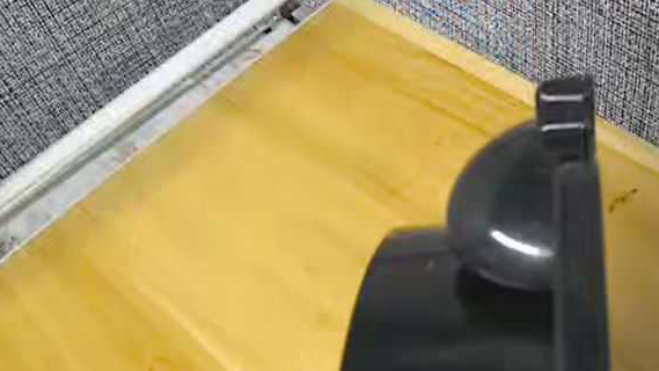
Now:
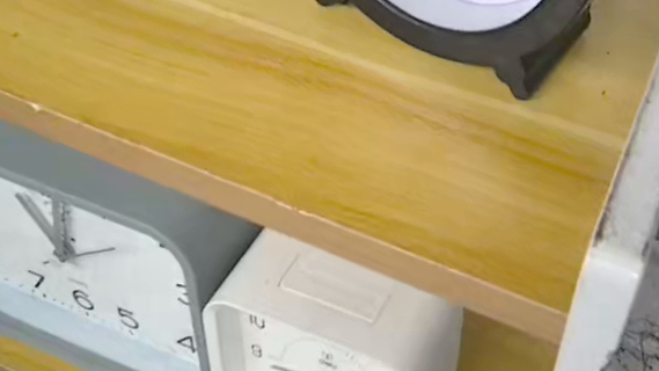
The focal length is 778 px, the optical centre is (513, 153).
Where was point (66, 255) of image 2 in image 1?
out of view
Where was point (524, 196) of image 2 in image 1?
out of view
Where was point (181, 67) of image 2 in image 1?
out of view
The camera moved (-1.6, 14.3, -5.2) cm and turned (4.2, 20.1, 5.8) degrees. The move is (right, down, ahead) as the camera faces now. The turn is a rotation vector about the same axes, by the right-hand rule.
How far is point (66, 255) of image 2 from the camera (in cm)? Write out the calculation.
In image 1: out of view, so can't triangulate
Estimated depth ≈ 31.0 cm
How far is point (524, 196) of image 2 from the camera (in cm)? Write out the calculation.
In image 1: out of view, so can't triangulate
Estimated depth ≈ 19.3 cm
